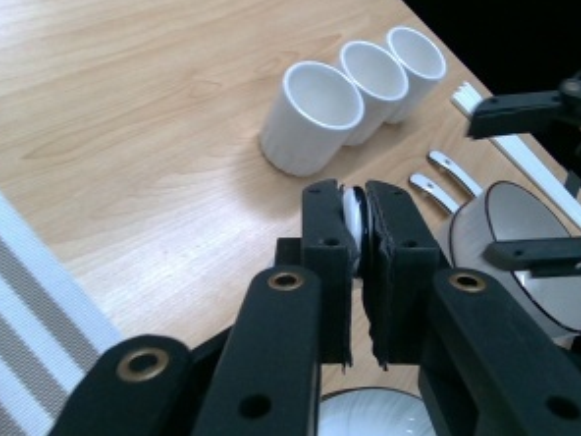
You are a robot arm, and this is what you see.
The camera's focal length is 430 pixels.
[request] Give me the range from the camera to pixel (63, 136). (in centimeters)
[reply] About 29.1 cm
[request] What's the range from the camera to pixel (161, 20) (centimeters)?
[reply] About 37.2 cm
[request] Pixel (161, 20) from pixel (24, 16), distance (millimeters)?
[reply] About 99 mm
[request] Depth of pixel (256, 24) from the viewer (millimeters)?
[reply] About 414 mm
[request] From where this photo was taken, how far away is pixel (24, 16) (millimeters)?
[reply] About 323 mm
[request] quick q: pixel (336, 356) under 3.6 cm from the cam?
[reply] No
